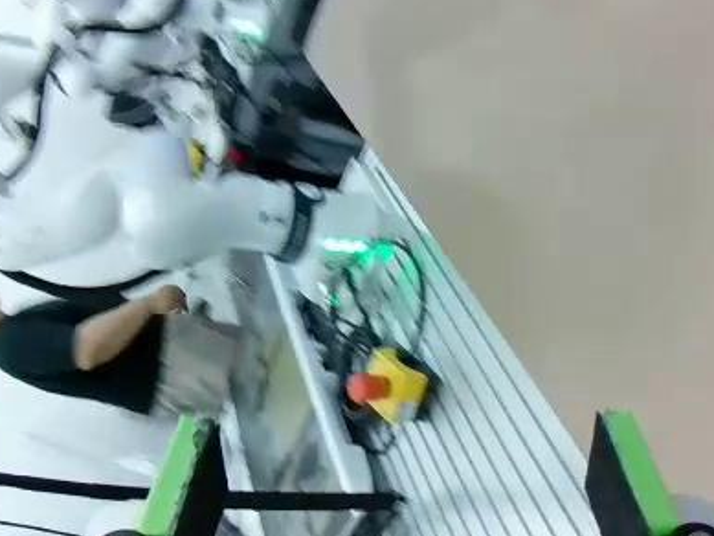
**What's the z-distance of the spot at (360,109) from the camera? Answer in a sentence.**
From the lens, the spot at (360,109) is about 0.845 metres away.

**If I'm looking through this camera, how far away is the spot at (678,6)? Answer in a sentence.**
The estimated depth of the spot at (678,6) from the camera is 0.401 metres.

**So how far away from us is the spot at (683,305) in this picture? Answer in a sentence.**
The z-distance from the camera to the spot at (683,305) is 0.377 metres.

